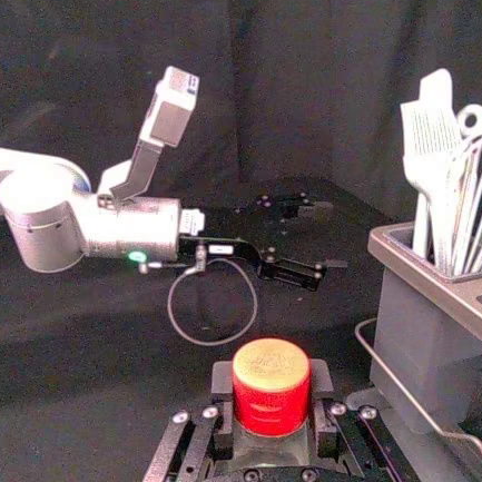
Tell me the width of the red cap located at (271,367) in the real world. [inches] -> 1.0 inches
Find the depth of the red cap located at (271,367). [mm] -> 142 millimetres
